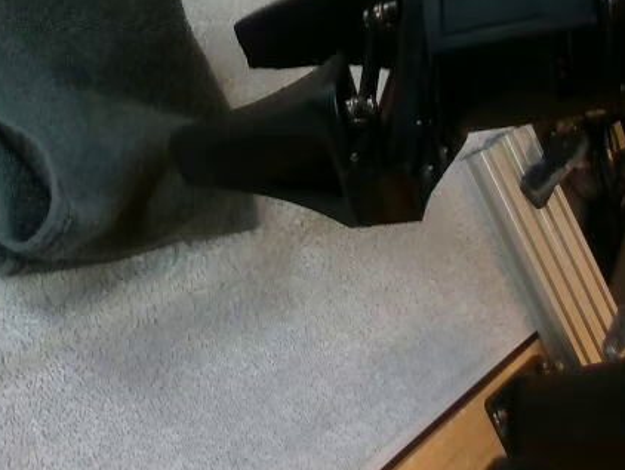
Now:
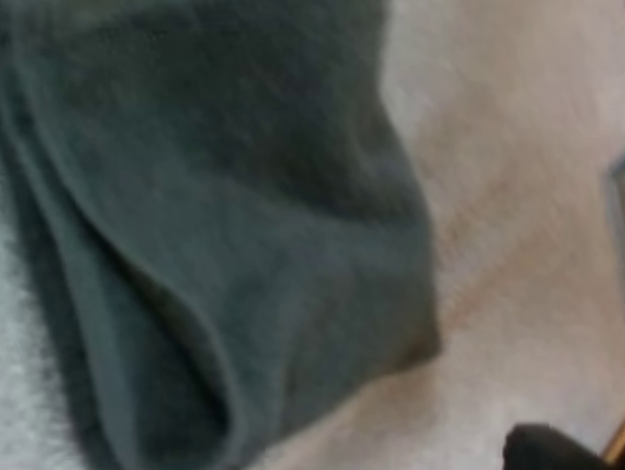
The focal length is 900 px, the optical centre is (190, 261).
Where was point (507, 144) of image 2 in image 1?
hidden
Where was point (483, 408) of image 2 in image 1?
[342, 305]
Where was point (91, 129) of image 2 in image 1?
out of view
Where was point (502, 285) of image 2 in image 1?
hidden
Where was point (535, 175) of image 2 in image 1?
hidden
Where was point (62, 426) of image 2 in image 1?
out of view
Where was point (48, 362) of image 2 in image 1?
out of view
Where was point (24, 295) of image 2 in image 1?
out of view
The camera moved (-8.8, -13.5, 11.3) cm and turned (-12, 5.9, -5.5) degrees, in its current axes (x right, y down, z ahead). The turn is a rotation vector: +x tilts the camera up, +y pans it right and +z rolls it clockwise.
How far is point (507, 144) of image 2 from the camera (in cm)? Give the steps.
Match in image 1: hidden, so can't triangulate
Depth ≈ 40.3 cm
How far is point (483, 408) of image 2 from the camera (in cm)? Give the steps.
Match in image 1: (342, 305)
Lens distortion: small
With the camera's turn undone = (342, 305) rotated by (12, -5.9, 5.5) degrees = (253, 126)
Disparity in y = 126 - 408 = -282 px
Pixels from centre = 126 - 261 = -135 px
Depth = (focal length · move down - pixels from centre · move ahead) / disparity = (900 · (-13.5) - (-135) · 11.3) / (-282) = (-12150 - (-1525.5)) / (-282) = -10624.5 / (-282) = 37.7 cm
